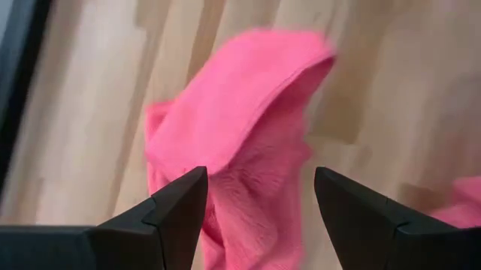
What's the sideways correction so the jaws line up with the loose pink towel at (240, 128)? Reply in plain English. From here, 1.1 cm to the left.
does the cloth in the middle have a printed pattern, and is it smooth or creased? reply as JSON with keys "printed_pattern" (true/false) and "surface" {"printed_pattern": false, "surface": "creased"}
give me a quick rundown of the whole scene A bright pink cloth lies bunched and folded on a light wood-look surface, with more pink material partly in view at the right edge. Two dark gripper fingers reach in from the bottom, on either side of the main cloth. The image is a bit blurry.
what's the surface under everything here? Light wood-look surface
